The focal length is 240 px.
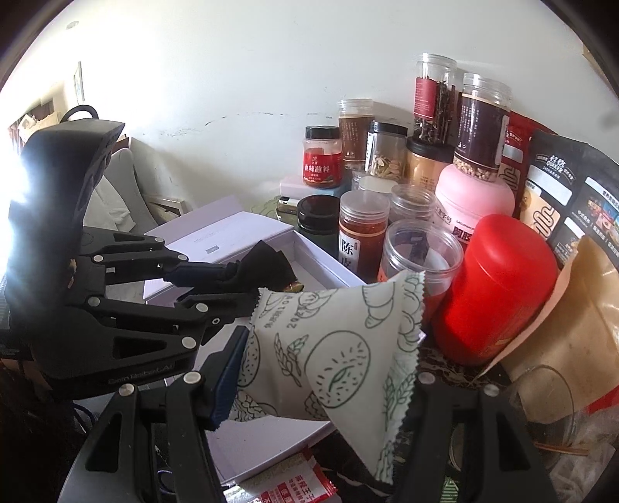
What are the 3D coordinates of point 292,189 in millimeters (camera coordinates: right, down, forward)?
(-30, -151, 440)

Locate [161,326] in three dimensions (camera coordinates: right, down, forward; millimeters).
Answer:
(-74, 29, 101)

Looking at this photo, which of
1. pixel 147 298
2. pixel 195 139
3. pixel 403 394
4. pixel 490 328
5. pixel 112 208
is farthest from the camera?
pixel 112 208

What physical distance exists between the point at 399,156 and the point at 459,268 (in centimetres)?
19.3

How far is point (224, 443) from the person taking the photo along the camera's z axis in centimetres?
17.6

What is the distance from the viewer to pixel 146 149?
723 millimetres

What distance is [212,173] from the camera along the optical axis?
0.617 m

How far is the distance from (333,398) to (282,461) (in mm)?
151

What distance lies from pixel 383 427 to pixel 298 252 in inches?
11.61

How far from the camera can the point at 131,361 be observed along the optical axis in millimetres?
73

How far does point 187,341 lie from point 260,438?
0.155m

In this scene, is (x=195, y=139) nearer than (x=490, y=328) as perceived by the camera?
No

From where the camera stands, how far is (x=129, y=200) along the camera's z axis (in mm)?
705

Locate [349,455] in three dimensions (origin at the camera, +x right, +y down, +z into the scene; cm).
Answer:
(3.9, 17.7, 17.1)

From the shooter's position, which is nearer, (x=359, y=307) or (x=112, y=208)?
(x=359, y=307)

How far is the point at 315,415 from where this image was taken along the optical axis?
0.082 metres

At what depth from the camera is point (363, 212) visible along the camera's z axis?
257 millimetres

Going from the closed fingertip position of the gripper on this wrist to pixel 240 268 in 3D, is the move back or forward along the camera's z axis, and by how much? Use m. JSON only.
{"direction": "forward", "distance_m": 0.034}

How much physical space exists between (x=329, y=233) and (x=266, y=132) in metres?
0.303

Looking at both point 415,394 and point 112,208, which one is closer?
point 415,394

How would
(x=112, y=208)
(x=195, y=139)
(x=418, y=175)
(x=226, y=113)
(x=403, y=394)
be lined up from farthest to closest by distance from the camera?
1. (x=112, y=208)
2. (x=195, y=139)
3. (x=226, y=113)
4. (x=418, y=175)
5. (x=403, y=394)

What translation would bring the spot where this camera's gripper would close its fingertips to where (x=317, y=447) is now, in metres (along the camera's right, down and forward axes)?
(0.008, 0.135, 0.050)

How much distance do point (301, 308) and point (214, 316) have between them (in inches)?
2.49

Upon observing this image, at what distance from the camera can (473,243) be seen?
184 mm

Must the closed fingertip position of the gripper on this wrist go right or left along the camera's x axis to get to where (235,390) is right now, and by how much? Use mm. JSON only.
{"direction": "left", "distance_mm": 31}

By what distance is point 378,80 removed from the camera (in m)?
0.288

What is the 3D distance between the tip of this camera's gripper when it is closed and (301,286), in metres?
0.134
